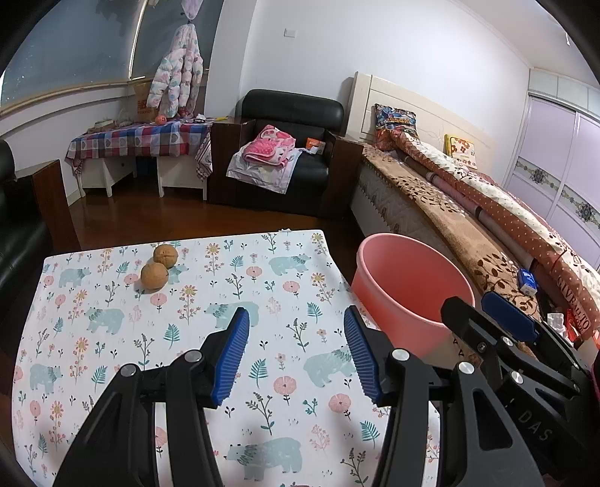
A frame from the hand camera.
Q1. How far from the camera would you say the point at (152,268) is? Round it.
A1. 10 inches.

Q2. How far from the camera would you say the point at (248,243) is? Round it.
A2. 14 inches.

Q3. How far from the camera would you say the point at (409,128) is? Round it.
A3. 58 inches.

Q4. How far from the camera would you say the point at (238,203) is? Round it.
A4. 56 inches.

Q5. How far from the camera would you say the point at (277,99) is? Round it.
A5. 58 inches.

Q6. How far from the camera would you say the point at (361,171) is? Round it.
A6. 51 inches.

